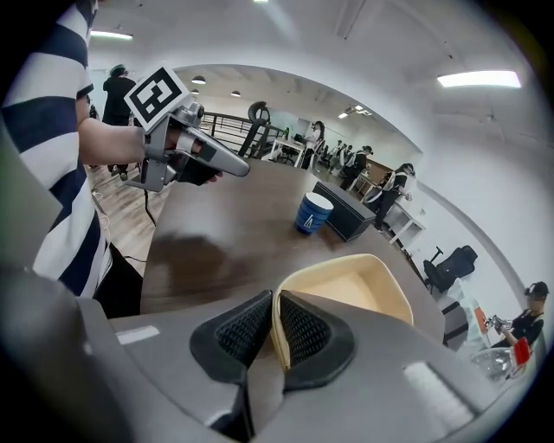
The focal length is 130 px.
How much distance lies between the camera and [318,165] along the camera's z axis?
5374 mm

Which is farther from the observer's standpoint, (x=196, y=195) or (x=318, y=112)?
(x=318, y=112)

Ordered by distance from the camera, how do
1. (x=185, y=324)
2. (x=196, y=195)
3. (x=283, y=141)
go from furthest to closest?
(x=283, y=141)
(x=196, y=195)
(x=185, y=324)

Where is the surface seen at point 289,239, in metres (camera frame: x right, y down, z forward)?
(0.030, 0.041, 0.321)

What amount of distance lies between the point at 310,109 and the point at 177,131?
5.790 m

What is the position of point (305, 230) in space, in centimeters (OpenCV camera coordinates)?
(7.4, 2.1, 34.4)

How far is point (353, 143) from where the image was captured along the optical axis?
453.0cm

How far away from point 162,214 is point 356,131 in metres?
6.551

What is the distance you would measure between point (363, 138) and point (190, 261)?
6.244 meters

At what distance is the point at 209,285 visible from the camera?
0.178m

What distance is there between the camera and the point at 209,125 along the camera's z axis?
2.382m

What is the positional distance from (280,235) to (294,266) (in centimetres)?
8.9

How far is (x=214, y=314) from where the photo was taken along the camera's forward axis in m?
0.150

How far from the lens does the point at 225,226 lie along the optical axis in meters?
0.286

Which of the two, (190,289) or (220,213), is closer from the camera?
(190,289)

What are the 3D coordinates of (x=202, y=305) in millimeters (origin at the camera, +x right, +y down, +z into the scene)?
(-106, 118, 152)

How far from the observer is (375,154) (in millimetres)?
3753

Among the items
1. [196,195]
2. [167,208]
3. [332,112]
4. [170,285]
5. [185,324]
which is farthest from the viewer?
[332,112]

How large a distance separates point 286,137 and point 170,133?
15.165ft

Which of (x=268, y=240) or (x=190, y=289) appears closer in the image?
(x=190, y=289)

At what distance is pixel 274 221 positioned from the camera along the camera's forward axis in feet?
1.171

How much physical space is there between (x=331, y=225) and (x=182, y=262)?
1.358 feet

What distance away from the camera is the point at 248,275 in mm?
215
